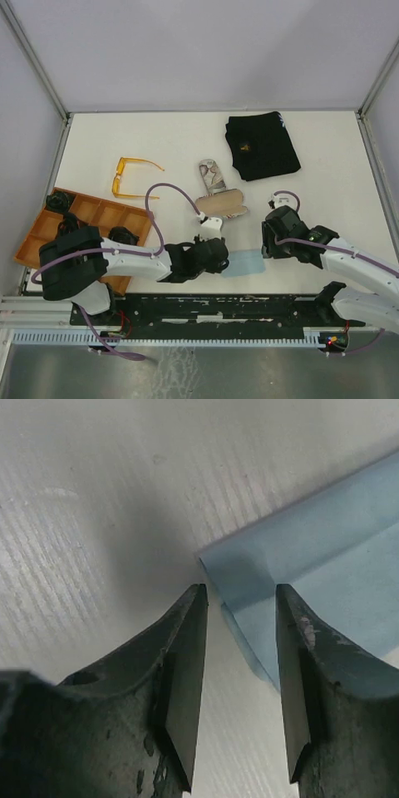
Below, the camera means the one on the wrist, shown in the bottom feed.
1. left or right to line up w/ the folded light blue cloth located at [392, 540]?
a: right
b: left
a
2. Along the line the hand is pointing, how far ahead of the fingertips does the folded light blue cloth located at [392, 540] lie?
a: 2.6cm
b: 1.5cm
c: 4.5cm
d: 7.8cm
a
